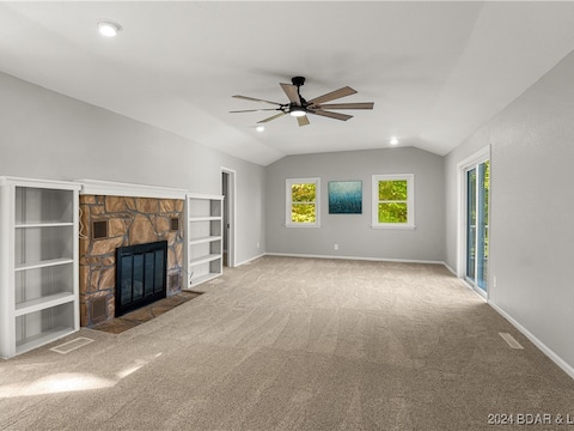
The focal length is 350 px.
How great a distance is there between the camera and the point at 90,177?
3761mm

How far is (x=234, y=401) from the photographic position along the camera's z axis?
7.46ft

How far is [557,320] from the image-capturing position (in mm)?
3087

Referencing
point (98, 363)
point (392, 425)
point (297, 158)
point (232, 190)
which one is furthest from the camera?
point (297, 158)

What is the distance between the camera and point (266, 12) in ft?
7.72

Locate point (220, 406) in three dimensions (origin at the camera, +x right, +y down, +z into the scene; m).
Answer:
(-0.44, 1.24, 2.21)

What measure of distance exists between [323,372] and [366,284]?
3.42 meters

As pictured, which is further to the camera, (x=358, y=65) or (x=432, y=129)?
(x=432, y=129)

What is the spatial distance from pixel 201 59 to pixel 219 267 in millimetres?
4253

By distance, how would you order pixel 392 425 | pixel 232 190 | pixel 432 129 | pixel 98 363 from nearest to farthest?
pixel 392 425 → pixel 98 363 → pixel 432 129 → pixel 232 190

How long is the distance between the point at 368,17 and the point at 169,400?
296cm

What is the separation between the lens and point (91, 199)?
3.56 meters

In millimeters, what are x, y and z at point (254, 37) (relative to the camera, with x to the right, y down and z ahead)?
(-268, -1392, 2700)

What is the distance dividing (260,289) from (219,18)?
13.1ft

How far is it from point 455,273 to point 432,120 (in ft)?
10.3

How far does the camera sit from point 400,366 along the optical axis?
2.90 m

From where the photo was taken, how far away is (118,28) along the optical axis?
7.88 feet

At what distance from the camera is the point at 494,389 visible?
261cm

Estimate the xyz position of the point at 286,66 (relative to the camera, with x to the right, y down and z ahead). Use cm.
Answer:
(-2, -142, 331)

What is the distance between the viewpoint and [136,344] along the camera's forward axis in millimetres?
3140

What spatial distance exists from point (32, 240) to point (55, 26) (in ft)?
6.56

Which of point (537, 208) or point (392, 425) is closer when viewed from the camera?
point (392, 425)
